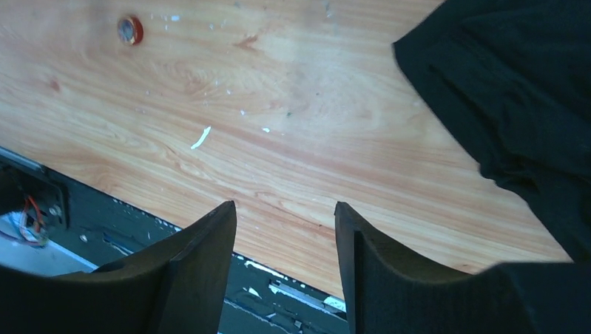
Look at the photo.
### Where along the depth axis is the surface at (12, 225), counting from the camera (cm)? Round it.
About 50 centimeters

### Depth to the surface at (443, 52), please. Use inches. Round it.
About 7 inches

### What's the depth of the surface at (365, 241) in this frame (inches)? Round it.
About 4 inches

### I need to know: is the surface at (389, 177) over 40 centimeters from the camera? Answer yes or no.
No

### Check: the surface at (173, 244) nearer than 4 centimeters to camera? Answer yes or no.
No

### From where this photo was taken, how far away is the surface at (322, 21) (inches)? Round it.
About 9 inches

